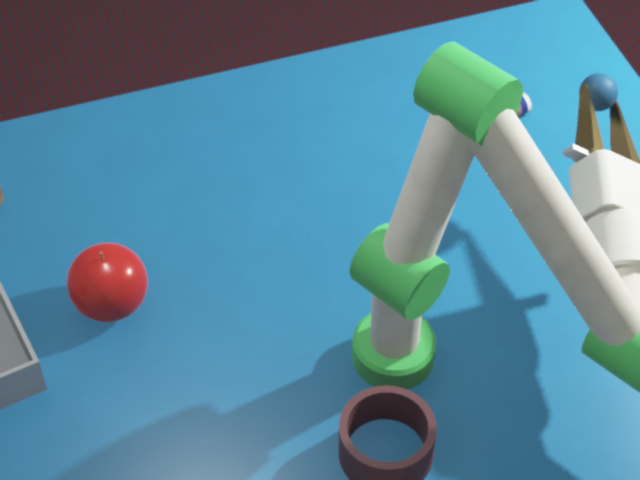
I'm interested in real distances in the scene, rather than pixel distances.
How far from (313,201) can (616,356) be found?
16.64 inches

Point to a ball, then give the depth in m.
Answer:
(601,90), 1.298 m

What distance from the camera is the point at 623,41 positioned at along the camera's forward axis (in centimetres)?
252.2

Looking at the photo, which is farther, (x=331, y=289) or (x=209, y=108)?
(x=209, y=108)

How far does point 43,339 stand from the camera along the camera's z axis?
1309mm

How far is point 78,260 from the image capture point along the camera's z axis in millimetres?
1289

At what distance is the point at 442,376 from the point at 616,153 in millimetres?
289

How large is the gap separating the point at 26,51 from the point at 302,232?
1286 millimetres

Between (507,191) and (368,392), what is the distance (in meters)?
0.246

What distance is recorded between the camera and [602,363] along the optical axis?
116.7 centimetres

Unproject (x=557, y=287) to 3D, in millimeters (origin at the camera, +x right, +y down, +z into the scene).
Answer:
(253, 51, 1353)

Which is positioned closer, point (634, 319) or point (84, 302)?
point (634, 319)

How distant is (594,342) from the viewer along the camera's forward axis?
1.159m

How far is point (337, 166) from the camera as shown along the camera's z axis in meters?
1.468

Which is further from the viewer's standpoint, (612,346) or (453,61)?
(612,346)

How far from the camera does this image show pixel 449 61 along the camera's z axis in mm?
1068

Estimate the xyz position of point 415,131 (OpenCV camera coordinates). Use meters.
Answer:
(0.113, -0.128, 1.504)

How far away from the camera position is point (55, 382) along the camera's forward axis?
1.275 m
